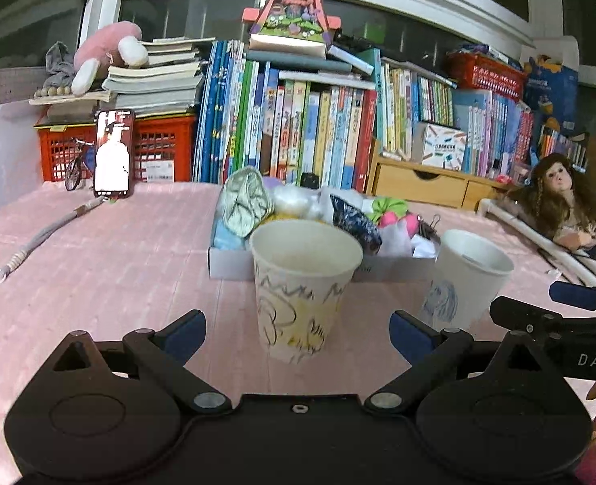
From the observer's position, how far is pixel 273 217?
0.366 metres

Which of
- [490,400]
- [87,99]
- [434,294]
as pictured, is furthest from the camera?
[87,99]

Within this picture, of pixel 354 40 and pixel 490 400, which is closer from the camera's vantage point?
pixel 490 400

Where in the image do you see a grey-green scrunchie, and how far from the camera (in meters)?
[245,204], 0.346 meters

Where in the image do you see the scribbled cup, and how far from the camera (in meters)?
(301, 292), 0.175 meters

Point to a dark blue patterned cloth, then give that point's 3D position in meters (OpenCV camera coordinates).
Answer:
[354, 222], at (0.062, -0.022, 0.330)

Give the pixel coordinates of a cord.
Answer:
(39, 236)

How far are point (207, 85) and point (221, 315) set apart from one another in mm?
447

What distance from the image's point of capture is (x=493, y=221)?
59.0 cm

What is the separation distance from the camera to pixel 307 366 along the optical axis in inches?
8.42

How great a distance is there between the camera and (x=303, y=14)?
20.86 inches

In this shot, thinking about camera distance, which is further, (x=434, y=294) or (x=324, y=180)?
(x=324, y=180)

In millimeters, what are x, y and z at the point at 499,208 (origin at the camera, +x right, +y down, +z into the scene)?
(464, -78, 579)

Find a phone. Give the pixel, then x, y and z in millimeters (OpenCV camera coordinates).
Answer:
[114, 153], at (-330, -159, 452)

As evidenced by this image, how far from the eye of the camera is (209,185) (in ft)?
1.818

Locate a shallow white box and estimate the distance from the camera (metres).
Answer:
(229,262), 0.287 metres

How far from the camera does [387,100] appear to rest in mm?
609

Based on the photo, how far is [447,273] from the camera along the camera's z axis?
0.224 m

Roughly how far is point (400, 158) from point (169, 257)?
1.656 feet

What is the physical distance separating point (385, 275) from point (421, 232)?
5.40 inches

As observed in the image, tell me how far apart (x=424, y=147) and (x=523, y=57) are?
0.559m

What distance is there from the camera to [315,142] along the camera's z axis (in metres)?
0.622

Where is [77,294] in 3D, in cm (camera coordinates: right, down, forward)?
(-21.6, 5.2, 23.3)
